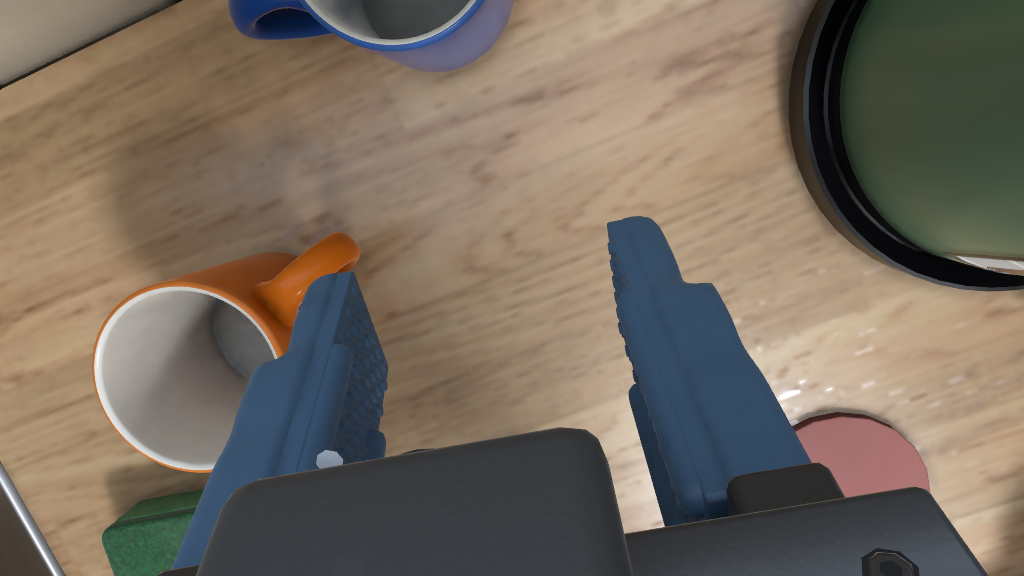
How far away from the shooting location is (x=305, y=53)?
34.3 centimetres

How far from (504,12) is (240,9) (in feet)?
0.351

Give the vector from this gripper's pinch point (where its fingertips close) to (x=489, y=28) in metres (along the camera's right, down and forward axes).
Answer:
(-0.005, -0.110, 0.132)

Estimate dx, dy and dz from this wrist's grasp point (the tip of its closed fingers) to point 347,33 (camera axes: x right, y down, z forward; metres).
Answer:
(-0.053, -0.092, 0.089)

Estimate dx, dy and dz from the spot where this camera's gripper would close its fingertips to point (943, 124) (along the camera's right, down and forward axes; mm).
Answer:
(149, -57, 77)

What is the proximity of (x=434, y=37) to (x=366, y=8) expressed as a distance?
0.341ft

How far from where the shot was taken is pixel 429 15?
1.079 ft

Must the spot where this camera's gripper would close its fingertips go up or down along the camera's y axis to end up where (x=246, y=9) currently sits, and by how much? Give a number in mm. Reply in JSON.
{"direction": "up", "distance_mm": 106}

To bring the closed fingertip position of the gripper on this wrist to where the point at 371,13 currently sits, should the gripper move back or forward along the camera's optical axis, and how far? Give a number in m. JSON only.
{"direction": "forward", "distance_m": 0.172}

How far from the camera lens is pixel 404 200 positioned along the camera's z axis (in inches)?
13.93

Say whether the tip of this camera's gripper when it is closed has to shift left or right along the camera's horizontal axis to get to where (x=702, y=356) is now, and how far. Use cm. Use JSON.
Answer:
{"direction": "right", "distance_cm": 3.4}

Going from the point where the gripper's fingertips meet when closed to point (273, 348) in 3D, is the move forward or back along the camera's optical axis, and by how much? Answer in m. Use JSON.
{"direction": "forward", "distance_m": 0.113}

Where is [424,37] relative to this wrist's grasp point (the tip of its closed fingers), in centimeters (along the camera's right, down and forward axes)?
(-2.6, -9.0, 8.7)

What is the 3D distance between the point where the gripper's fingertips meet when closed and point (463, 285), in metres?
0.203

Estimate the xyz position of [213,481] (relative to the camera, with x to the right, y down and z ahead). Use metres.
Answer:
(-0.044, 0.029, 0.104)

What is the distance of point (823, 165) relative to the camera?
1.042ft

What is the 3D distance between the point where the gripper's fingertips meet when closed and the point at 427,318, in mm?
211

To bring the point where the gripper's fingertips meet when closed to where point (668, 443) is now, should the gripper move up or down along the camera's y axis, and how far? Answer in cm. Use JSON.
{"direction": "down", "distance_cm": 1.9}

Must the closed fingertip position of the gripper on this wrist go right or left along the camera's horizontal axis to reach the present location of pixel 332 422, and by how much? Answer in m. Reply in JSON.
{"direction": "left", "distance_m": 0.024}

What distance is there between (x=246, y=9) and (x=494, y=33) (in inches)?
4.08
